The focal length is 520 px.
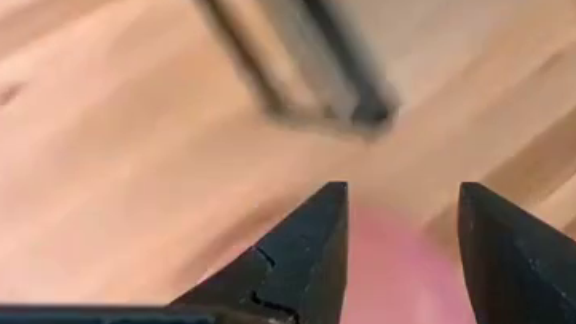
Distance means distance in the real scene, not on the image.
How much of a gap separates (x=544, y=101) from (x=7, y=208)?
354mm

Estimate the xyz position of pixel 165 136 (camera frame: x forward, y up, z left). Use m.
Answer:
(0.319, 0.016, 0.071)

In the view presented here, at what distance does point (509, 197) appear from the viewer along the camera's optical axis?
36.4 cm

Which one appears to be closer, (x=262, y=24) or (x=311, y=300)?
(x=311, y=300)

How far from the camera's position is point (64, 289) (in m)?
0.318

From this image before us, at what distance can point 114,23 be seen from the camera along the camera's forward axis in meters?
0.308

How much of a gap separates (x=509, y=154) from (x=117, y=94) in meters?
0.266

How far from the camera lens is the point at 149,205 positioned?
32.1cm

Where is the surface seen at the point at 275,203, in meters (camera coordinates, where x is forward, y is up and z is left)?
(0.334, -0.026, 0.007)

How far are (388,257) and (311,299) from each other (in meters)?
0.298

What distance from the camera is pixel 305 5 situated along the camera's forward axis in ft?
0.487

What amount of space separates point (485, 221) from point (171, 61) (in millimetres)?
262

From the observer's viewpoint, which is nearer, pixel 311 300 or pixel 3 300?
pixel 311 300

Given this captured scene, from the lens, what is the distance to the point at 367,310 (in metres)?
0.352

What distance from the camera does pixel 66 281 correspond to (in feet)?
1.042

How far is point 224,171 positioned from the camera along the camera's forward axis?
1.072 ft

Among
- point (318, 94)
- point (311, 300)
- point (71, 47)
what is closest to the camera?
point (311, 300)

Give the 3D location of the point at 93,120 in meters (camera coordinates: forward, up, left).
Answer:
(0.312, 0.024, 0.109)

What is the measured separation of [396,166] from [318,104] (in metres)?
0.069

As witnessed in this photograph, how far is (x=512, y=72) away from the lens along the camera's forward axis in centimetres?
35.5

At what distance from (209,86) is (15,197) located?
0.395 ft

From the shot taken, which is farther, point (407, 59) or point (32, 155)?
point (407, 59)

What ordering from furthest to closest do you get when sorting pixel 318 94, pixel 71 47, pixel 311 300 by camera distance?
pixel 318 94 → pixel 71 47 → pixel 311 300
